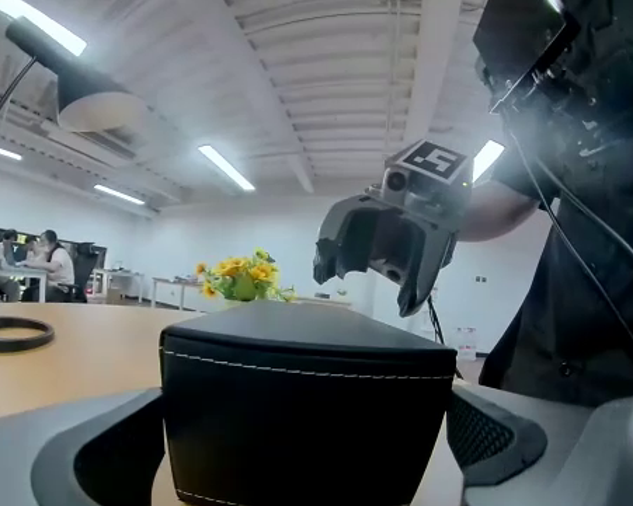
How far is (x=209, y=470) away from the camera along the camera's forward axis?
0.068m

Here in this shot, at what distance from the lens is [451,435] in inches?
2.86

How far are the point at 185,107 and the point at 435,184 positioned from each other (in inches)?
133.41

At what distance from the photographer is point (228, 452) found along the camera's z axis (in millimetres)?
71

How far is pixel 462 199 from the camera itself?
0.174 metres

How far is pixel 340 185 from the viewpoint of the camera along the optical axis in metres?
3.923

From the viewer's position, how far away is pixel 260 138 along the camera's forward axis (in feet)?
9.821

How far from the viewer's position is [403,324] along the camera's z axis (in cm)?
312.3

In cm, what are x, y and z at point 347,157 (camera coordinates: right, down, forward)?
(49.5, -155.9, 336.2)

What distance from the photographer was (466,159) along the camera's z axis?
0.626 ft

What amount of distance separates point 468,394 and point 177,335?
0.136 m

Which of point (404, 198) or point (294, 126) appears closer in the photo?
point (404, 198)

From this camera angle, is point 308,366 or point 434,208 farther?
point 434,208

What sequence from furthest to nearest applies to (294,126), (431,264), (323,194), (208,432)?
(323,194)
(294,126)
(431,264)
(208,432)

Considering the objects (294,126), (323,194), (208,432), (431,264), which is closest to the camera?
(208,432)

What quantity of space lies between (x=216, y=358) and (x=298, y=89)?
2.840 meters

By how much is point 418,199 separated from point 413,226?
27mm

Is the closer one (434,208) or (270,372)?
(270,372)

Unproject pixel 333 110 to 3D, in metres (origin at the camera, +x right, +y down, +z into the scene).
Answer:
(0.205, -1.775, 2.430)

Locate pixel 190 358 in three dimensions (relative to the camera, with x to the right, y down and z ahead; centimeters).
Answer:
(-5.5, 4.4, 7.6)

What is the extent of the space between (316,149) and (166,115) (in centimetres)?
225.5

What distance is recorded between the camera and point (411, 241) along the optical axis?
8.00 inches

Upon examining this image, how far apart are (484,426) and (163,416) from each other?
0.148m
